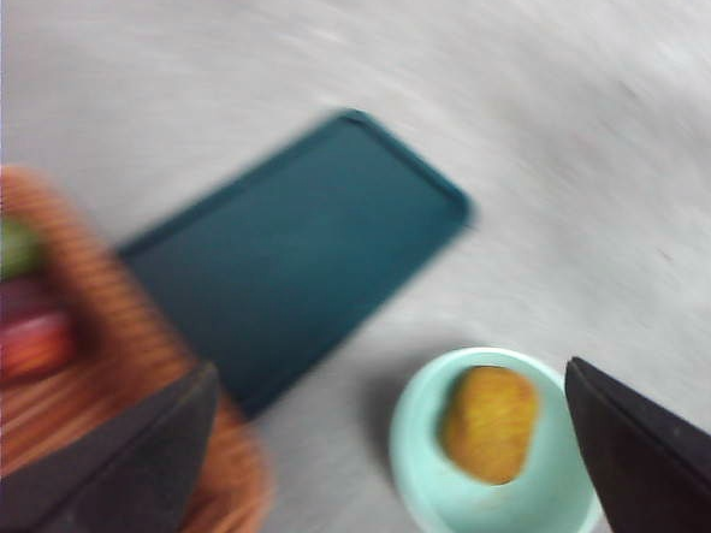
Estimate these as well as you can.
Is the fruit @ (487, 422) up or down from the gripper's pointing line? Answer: down
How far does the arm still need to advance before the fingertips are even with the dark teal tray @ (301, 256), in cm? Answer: 28.4 cm
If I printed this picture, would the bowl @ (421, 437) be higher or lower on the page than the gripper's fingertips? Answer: lower
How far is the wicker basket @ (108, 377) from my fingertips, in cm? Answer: 29.6 cm
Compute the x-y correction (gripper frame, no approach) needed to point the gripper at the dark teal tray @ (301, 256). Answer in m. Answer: left 0.072 m, down 0.084 m
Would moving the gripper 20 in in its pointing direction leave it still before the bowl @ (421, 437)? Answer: no
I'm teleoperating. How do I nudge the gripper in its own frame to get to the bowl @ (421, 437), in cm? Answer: right 1.7 cm, down 17.6 cm, forward 19.1 cm
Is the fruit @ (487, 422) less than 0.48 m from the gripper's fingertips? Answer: yes
